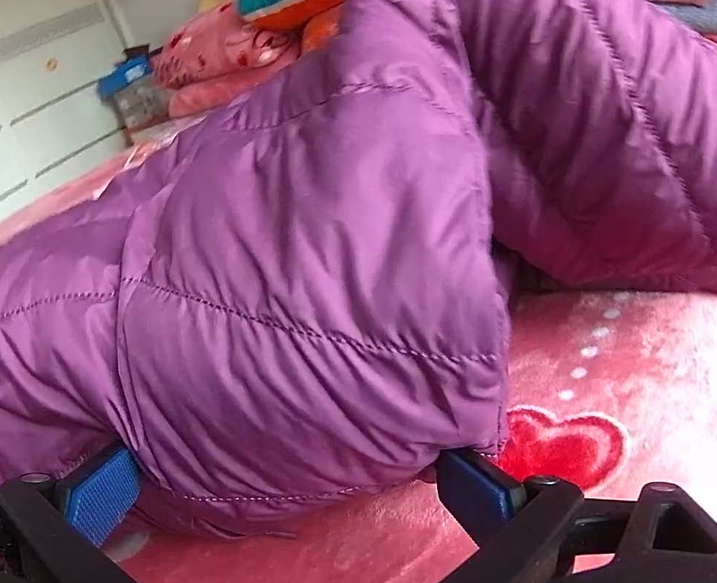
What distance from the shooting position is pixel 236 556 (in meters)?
0.253

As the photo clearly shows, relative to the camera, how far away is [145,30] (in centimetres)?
245.2

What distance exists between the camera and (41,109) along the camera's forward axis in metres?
2.125

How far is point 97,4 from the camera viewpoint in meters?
2.226

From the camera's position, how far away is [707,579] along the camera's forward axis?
0.056 m

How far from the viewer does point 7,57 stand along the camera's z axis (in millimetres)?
1967

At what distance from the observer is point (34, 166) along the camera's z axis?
7.008 ft

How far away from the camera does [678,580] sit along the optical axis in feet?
0.187

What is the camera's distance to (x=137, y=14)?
2407 mm
